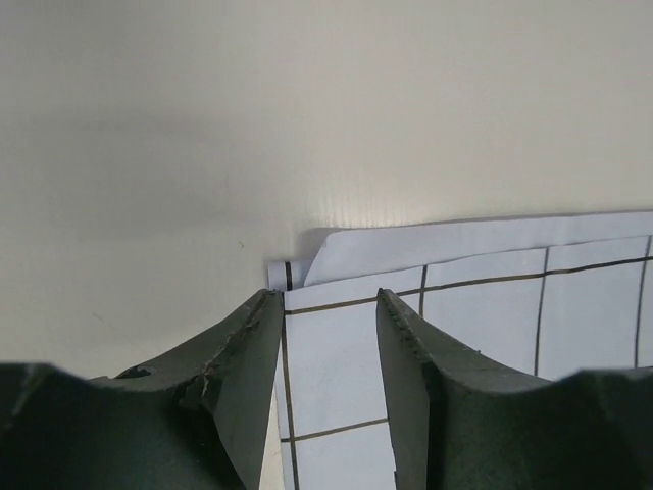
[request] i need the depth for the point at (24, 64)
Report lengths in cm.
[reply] Seen from the camera, the point at (24, 64) lies at a depth of 17.2 centimetres.
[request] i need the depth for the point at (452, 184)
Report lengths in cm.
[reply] Seen from the camera, the point at (452, 184) lies at a depth of 22.6 centimetres.
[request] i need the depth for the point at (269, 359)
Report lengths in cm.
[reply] Seen from the camera, the point at (269, 359) lies at a depth of 12.7 centimetres.
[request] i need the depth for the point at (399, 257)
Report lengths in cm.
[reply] Seen from the camera, the point at (399, 257) lies at a depth of 22.6 centimetres.
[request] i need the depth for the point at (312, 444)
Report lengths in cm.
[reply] Seen from the camera, the point at (312, 444) lies at a depth of 23.8 centimetres.
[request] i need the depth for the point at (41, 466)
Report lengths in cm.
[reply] Seen from the camera, the point at (41, 466) lies at a depth of 3.4 centimetres.
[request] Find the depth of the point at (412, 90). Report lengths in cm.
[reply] The point at (412, 90) is at a depth of 21.1 centimetres.
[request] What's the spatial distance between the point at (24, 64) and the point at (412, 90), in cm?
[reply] The vector from the point at (24, 64) to the point at (412, 90) has a length of 18.1 centimetres.
